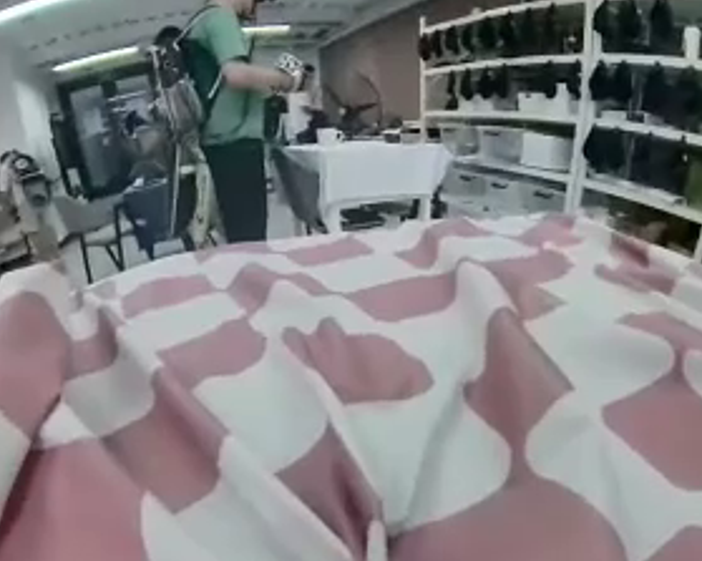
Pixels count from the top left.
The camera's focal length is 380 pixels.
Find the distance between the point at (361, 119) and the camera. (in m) Roughly 4.16 m
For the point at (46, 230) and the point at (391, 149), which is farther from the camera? The point at (46, 230)
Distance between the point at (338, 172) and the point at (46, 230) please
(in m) Roughly 4.30 m
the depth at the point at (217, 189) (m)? Roughly 1.69 m
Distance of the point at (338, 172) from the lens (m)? Roughly 1.74 m
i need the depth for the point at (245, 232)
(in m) Roughly 1.80 m
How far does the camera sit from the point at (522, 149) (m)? Roughly 3.04 m
